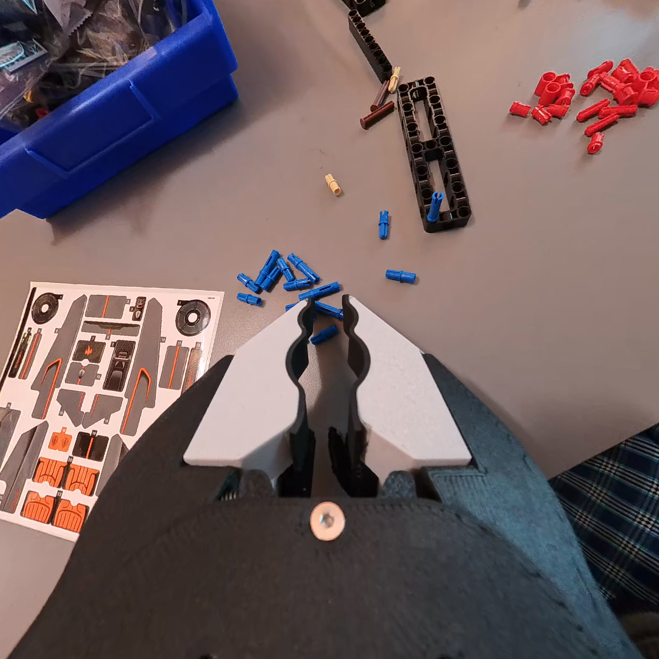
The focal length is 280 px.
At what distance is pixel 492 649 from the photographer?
3.7 centimetres

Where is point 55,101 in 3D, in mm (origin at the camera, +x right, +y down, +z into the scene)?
(-195, -162, 197)

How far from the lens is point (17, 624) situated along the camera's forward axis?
5.86 inches

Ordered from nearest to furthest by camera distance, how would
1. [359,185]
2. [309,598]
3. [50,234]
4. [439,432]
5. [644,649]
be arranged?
1. [309,598]
2. [439,432]
3. [644,649]
4. [359,185]
5. [50,234]

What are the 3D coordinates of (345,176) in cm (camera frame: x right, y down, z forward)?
(1.0, -9.8, 17.7)

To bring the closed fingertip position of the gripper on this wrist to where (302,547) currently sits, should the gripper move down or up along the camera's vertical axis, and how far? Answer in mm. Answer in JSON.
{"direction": "down", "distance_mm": 52}

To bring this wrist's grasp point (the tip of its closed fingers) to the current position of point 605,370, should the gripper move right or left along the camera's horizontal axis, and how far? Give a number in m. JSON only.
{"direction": "right", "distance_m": 0.123}

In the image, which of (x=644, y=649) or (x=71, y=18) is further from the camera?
(x=71, y=18)

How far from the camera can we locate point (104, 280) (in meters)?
0.197

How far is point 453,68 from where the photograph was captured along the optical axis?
0.180 meters

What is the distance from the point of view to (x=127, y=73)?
6.42 inches

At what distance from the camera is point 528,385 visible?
0.420 ft

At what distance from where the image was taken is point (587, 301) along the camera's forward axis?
131 millimetres

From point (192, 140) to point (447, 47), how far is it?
0.192 metres

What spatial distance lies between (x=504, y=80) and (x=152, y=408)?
0.958ft

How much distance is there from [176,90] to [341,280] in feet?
0.541

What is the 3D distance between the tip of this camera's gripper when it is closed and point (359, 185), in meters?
0.080

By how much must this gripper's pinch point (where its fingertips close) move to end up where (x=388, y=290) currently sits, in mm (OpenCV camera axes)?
(32, -6, 1)

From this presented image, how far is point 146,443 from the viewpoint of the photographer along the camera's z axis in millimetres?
66

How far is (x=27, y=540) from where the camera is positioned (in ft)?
0.524

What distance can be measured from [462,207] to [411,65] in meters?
0.122

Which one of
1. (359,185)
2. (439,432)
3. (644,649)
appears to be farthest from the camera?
(359,185)

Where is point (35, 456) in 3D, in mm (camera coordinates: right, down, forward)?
(-183, 79, 172)

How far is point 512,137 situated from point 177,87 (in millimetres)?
208

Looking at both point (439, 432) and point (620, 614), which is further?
point (620, 614)

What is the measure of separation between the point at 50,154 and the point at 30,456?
0.628 ft
